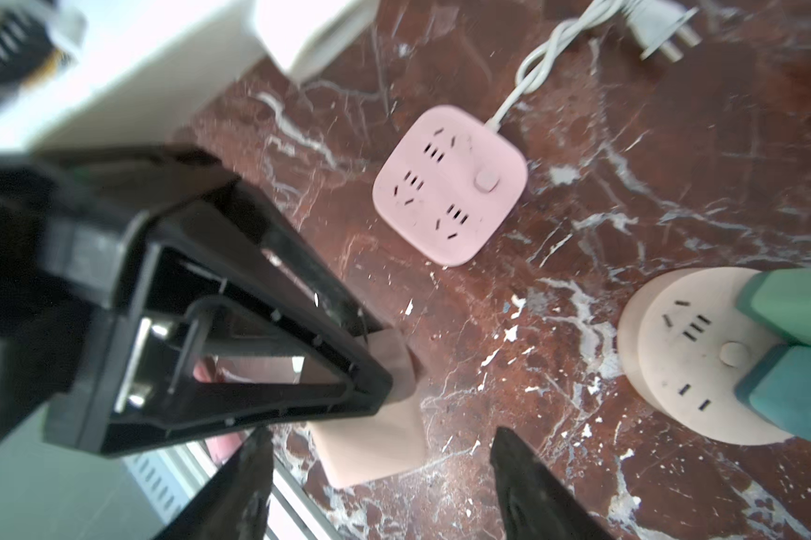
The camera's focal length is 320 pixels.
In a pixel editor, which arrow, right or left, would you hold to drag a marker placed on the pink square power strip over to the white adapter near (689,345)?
right

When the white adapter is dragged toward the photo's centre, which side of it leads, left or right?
left

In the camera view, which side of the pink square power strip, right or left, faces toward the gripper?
left

